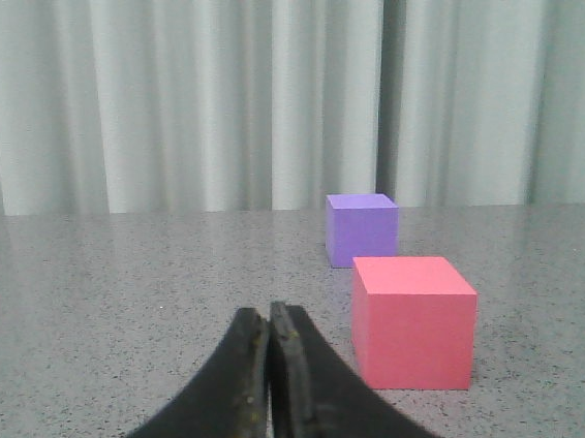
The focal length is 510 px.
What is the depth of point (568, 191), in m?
0.742
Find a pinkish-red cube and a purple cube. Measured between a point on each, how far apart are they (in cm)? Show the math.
Pinkish-red cube: at (414, 307), depth: about 28.2 cm
Purple cube: at (362, 221), depth: about 47.7 cm
Difference in the image plane: about 5.0 cm
Depth difference = 47.7 - 28.2 = 19.5 cm
Total distance = sqrt(difference in the image plane^2 + depth difference^2) = sqrt(5.0^2 + 19.5^2) = 20.1 cm
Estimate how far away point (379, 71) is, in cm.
67.7
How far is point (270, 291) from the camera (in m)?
0.437
